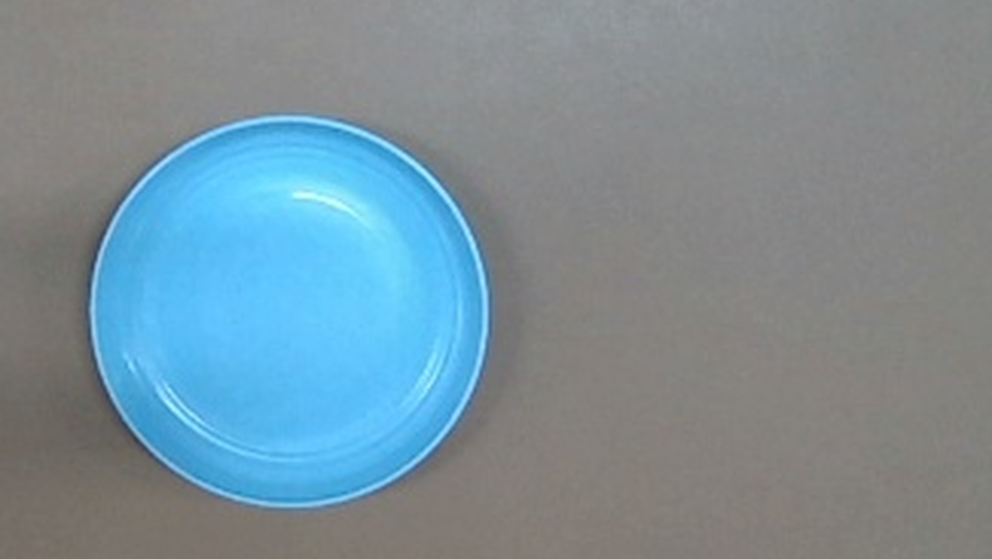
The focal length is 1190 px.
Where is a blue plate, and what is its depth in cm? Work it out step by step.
Pixel: (291, 313)
Edges: (90, 313), (489, 313)
Size in pixels = 489 − 90 = 399 px
Real size ≈ 19.9 cm
Distance = focal length × real size / size in pixels = 1190 × 19.9 / 399 = 59.4 cm
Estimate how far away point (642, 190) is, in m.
0.60
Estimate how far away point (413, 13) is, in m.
0.59
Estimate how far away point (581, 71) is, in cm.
59.1
